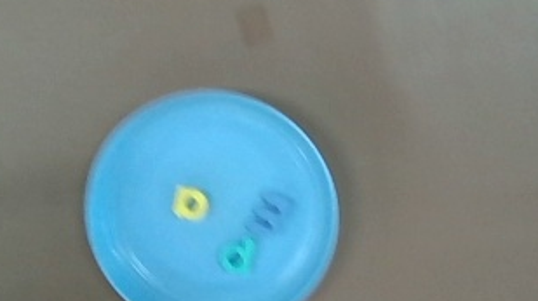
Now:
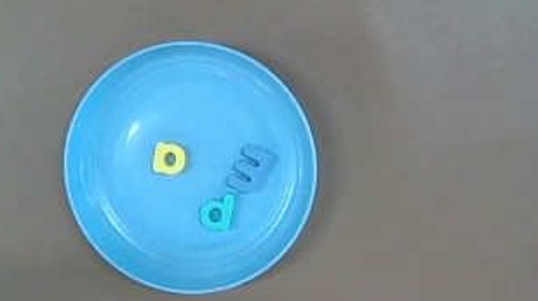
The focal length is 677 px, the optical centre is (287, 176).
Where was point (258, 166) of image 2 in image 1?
[278, 212]
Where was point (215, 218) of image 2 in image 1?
[235, 262]
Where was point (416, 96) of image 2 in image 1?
[436, 147]
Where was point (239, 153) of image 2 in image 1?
[259, 199]
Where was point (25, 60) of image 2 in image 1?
[46, 101]
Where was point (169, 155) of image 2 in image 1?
[190, 200]
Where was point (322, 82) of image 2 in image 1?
[344, 132]
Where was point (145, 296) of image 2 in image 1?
out of view
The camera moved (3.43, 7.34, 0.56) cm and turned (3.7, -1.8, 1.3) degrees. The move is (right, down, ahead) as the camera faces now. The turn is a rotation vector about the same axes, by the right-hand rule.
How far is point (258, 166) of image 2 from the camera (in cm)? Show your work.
Match in image 1: (278, 212)
Lens distortion: small
With the camera's turn undone = (278, 212) rotated by (-3.7, 1.8, -1.3) degrees = (301, 256)
Parallax in y = 256 − 166 = 90 px
Pixels from centre = 256 − 176 = 80 px
Depth = (focal length × move down − pixels from centre × move ahead) / parallax = (677 × 7.34 − 80 × 0.56) / 90 = (4969.18 − 44.8) / 90 = 4924.38 / 90 = 54.7 cm
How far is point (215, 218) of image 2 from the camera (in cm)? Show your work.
Match in image 1: (235, 262)
Lens distortion: small
With the camera's turn undone = (235, 262) rotated by (-3.7, 1.8, -1.3) degrees = (258, 308)
Parallax in y = 308 − 218 = 90 px
Pixels from centre = 308 − 176 = 132 px
Depth = (focal length × move down − pixels from centre × move ahead) / parallax = (677 × 7.34 − 132 × 0.56) / 90 = (4969.18 − 73.92) / 90 = 4895.26 / 90 = 54.4 cm
